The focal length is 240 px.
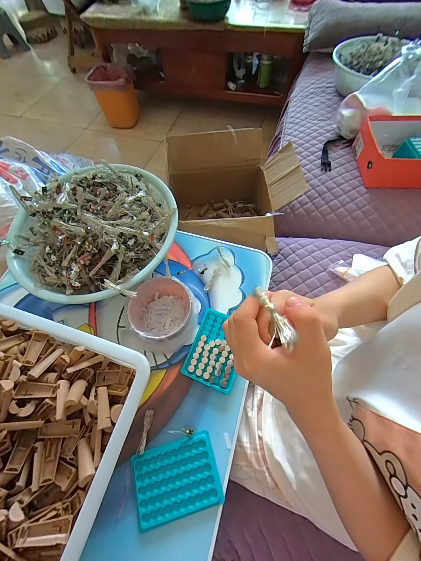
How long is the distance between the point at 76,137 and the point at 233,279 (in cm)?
175.6

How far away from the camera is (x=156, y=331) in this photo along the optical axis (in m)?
0.471

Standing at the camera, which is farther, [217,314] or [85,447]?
[217,314]

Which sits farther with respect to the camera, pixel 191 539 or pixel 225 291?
pixel 225 291

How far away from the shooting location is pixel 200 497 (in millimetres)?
380

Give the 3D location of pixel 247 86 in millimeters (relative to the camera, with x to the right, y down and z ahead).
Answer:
(206, -1092, 1276)

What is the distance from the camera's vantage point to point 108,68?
53.20 inches

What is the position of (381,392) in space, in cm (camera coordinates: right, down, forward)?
(18.6, 12.0, 27.2)

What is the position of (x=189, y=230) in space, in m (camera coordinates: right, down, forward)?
(-0.052, -0.126, 0.582)

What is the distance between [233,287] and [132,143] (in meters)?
1.392

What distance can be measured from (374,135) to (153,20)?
1212 millimetres

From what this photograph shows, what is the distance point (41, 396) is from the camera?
32.0 centimetres

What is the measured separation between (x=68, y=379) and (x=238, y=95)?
1.646 m

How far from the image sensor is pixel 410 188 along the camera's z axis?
650 mm

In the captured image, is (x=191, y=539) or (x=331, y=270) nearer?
(x=191, y=539)

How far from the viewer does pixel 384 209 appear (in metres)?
0.648

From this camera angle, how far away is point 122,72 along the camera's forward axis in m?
1.383

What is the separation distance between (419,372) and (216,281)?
0.357 meters

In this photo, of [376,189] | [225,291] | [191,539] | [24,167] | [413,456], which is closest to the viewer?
[413,456]

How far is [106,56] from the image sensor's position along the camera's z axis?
1.402 metres

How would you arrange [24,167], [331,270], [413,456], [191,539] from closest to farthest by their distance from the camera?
[413,456] < [191,539] < [331,270] < [24,167]

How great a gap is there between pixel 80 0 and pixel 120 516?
2.755 m

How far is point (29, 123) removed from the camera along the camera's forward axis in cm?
152.0
